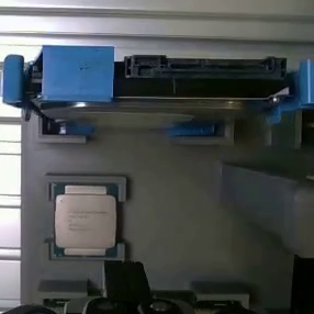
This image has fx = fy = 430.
Operator: Could you estimate how much farther the cpu at [87, 220] is from the camera than the spot at [76, 89]?
1. 455 mm 2. 144 mm 3. 81 mm 4. 256 mm
Robot: 2
Operator: the camera and the spot at [101, 154] less than 100 mm apart?
1. No 2. Yes
Robot: 1
Operator: From where this photo was taken, how far away is the spot at [128, 77]?
1. 351 mm 2. 162 mm 3. 74 mm 4. 763 mm
Robot: 2
Operator: In this picture, how far from the camera is the spot at [247, 156]?
1. 323 mm 2. 577 mm
Robot: 1
Operator: Quick one: depth of the spot at [262, 1]?
1. 326 mm 2. 500 mm
Robot: 1
Operator: is the spot at [230, 193] closer than 400 mm to the camera
1. No 2. Yes
Robot: 2
Operator: Need depth of the spot at [73, 260] from the camera.
1. 561 mm 2. 302 mm 3. 1043 mm
Robot: 2
